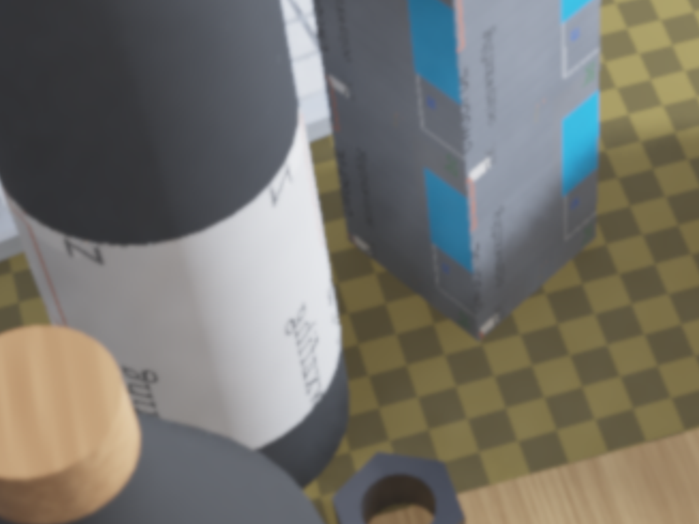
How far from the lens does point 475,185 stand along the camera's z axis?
648 mm

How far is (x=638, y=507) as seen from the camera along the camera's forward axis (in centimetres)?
67.0

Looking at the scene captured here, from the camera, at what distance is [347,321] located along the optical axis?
727 millimetres

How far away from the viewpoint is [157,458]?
366 millimetres

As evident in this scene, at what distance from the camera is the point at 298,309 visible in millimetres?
618

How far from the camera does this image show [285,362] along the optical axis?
62.9 centimetres

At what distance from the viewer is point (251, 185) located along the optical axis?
22.03 inches
